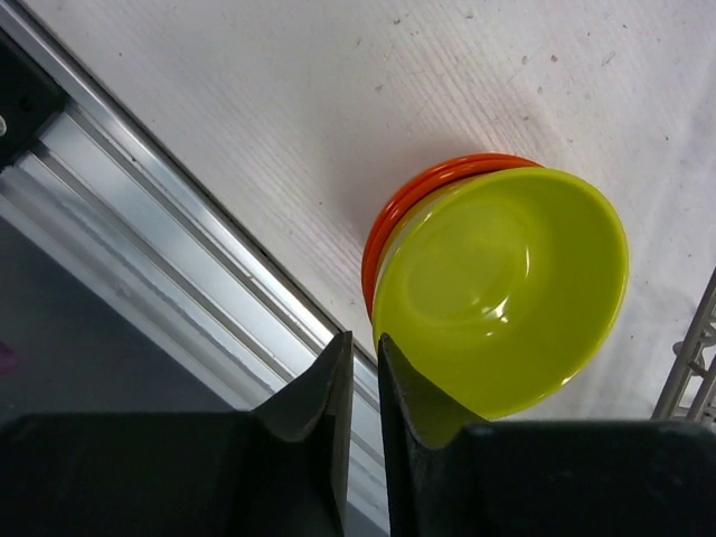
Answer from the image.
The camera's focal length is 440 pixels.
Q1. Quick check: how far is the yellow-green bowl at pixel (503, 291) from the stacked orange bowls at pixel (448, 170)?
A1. 8.7 cm or so.

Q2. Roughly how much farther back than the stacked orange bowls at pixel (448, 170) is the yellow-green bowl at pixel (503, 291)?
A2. It's 5.6 cm deeper.

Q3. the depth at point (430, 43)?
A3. Approximately 22.1 cm.

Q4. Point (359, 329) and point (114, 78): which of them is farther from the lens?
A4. Point (359, 329) is further away.

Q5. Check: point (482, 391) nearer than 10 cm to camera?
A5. nope

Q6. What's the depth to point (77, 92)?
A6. It's 21.7 cm away.

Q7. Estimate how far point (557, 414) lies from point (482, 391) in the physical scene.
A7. Around 14.5 cm.

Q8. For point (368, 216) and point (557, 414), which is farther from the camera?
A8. Looks like point (557, 414).

